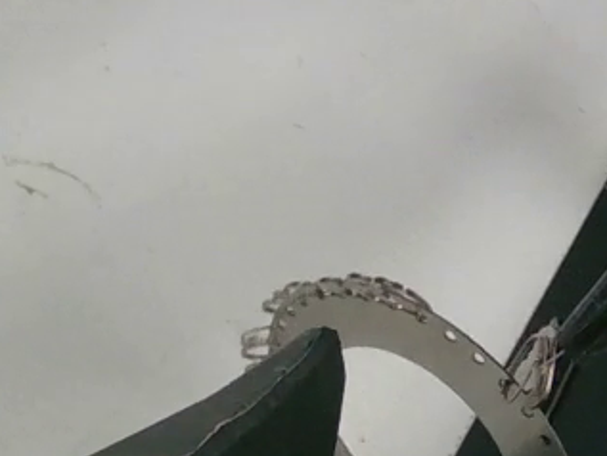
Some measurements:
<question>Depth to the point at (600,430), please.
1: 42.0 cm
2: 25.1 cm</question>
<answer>1: 42.0 cm</answer>
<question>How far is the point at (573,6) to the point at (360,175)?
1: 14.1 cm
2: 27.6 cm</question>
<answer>2: 27.6 cm</answer>
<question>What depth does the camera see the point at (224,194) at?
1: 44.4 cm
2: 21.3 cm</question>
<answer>1: 44.4 cm</answer>
